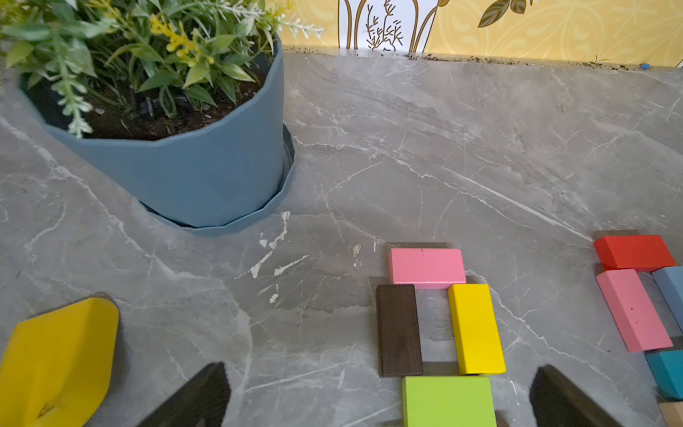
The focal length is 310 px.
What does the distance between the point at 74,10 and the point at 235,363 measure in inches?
7.96

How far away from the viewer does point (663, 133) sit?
1.154 ft

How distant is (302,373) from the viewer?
8.93 inches

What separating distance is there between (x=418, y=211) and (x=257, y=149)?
15.6 centimetres

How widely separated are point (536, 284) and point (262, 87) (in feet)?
0.854

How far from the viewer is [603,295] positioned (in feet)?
0.837

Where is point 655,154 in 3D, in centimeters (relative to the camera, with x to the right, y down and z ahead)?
(37.6, -6.6, 33.4)

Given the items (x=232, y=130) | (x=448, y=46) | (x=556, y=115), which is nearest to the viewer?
(x=232, y=130)

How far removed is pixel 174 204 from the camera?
216 millimetres

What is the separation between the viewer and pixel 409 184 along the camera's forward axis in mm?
305

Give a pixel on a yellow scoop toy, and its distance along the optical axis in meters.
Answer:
(45,389), 0.200 meters

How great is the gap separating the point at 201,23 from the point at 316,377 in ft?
0.701

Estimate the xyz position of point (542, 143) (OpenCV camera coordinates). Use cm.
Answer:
(23.3, -7.6, 33.6)

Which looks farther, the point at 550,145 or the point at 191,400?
the point at 550,145

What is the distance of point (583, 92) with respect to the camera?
383 millimetres

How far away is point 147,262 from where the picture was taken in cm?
26.3

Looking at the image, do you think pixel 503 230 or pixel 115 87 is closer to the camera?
pixel 115 87

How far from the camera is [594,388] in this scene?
221 mm
